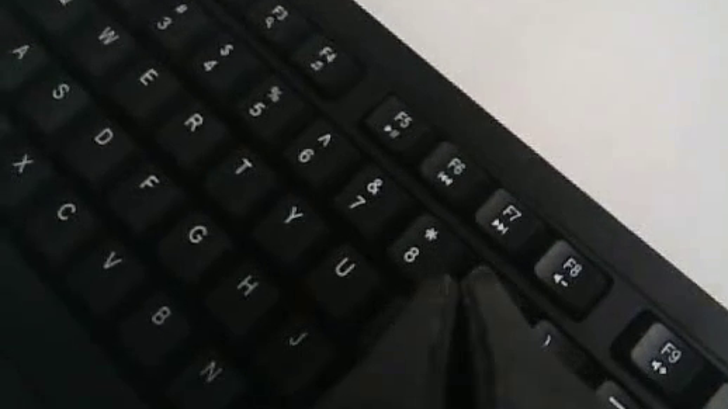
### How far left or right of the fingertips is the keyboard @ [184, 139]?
0.070 metres to the left.

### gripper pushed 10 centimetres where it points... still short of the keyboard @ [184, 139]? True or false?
False.

